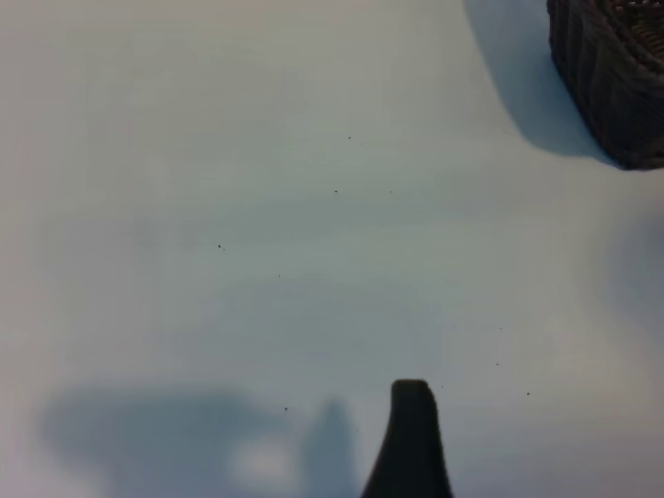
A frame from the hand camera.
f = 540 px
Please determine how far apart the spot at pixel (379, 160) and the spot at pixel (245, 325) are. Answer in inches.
That's roughly 5.2 inches.
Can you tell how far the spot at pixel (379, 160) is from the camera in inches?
Somewhere near 13.2 inches.
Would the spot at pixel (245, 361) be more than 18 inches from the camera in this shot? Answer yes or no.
no
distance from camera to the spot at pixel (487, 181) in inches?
I'd say 13.1 inches.
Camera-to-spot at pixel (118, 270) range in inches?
Maybe 11.6 inches.
